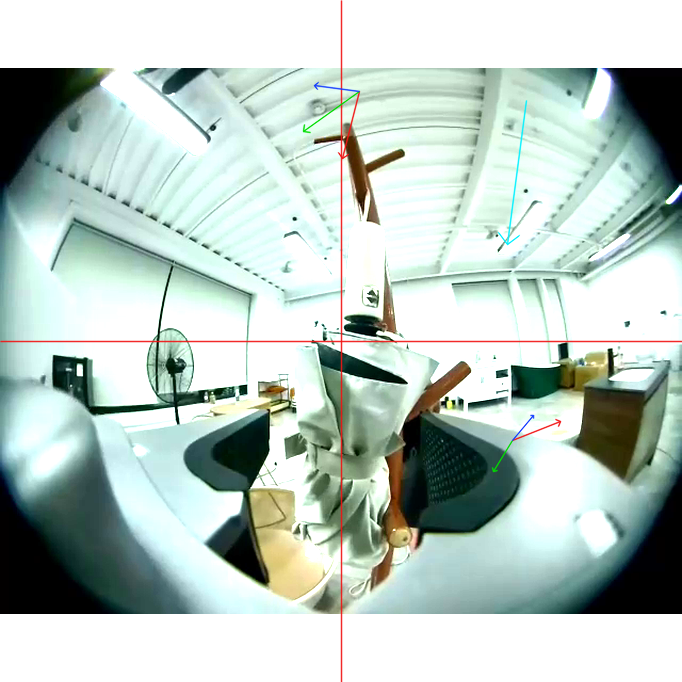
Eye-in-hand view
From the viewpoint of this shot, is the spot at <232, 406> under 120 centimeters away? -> No.
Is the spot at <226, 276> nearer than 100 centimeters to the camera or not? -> No.
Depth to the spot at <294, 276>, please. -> 323 centimeters.
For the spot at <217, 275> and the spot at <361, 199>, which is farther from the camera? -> The spot at <217, 275>.
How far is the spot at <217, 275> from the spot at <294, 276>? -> 150 centimeters.
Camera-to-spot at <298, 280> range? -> 342 centimeters.
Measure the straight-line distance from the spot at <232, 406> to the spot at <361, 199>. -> 256 centimeters.
